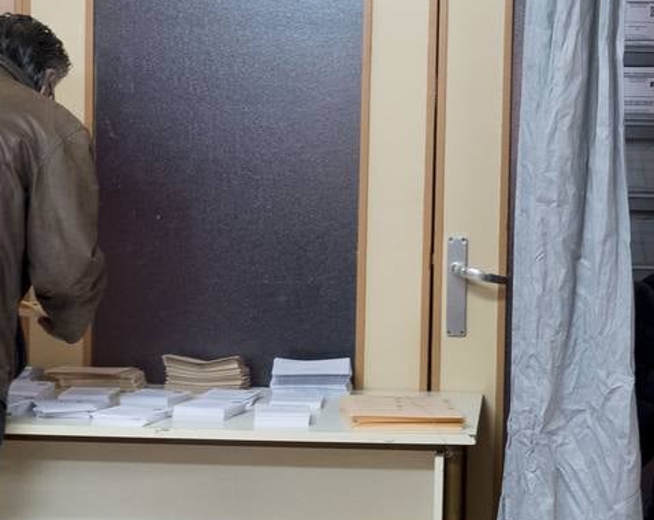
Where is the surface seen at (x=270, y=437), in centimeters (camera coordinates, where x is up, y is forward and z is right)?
(-34, 330, -11)

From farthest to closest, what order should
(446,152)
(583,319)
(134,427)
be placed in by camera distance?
(446,152) → (134,427) → (583,319)

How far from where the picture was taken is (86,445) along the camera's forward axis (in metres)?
3.49

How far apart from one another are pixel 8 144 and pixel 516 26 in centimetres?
129

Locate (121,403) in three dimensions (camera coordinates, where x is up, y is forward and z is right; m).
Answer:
(-0.30, 3.61, -0.43)

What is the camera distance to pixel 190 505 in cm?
349

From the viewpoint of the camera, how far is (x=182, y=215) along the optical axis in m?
4.03

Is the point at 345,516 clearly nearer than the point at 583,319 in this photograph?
No

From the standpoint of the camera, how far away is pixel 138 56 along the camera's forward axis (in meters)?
4.03

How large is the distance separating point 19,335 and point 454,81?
3.90 ft

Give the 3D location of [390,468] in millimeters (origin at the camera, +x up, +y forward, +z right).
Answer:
(-426, 3445, 129)

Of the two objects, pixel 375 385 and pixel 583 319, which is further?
pixel 375 385

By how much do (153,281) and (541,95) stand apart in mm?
1494

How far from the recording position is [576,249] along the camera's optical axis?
279 centimetres

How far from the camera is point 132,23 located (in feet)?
13.2

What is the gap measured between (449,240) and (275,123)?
49 centimetres

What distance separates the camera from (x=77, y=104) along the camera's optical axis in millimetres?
4053

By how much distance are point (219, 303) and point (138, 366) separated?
0.81 feet

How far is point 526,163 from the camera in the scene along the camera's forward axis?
2801mm

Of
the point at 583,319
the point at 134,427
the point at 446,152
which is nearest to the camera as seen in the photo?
the point at 583,319

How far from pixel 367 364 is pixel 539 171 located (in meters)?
1.32

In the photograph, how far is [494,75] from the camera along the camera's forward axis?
394 centimetres

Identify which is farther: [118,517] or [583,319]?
[118,517]
